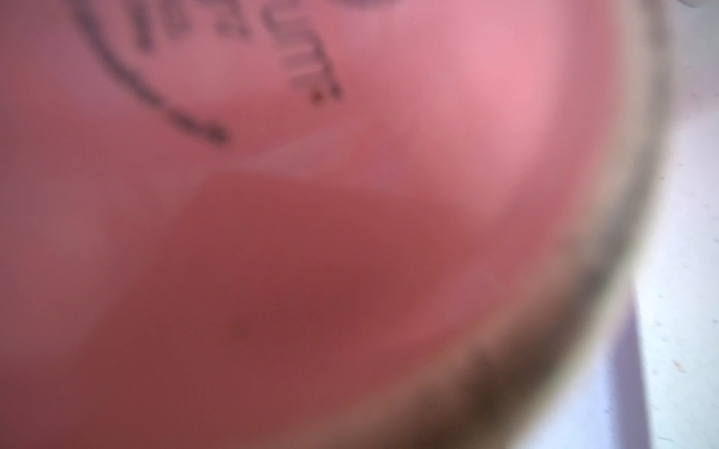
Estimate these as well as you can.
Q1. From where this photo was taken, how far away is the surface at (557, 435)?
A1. 12.5 cm

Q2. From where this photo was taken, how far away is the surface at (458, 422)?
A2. 6.1 cm

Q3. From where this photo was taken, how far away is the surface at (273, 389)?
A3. 8.4 cm

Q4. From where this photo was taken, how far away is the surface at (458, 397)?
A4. 9.0 cm

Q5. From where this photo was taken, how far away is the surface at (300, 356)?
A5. 9.3 cm

